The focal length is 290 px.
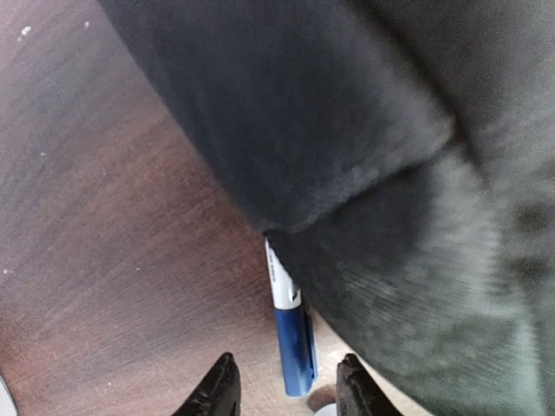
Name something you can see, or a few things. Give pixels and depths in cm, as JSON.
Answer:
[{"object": "blue pen", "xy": [290, 333], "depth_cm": 10.4}]

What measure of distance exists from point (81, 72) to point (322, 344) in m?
0.166

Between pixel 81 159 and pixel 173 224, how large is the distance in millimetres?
56

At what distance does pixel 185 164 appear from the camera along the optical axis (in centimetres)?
10.7

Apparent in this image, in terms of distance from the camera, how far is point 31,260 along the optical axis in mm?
114

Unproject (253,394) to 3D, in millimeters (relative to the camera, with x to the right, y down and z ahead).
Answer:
(-14, 83, 118)

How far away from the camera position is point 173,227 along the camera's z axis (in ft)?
0.361

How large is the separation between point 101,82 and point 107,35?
0.025 m

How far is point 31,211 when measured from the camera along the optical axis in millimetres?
111

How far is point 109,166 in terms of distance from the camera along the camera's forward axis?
0.354ft

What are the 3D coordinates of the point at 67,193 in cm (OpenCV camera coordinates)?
(-10.1, -1.0, 11.0)

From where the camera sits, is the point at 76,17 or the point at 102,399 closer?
the point at 76,17

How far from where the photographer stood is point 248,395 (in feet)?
0.386

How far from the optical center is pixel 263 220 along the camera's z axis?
0.349ft

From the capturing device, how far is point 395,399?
116 mm

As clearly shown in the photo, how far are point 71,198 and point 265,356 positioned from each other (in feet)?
0.370
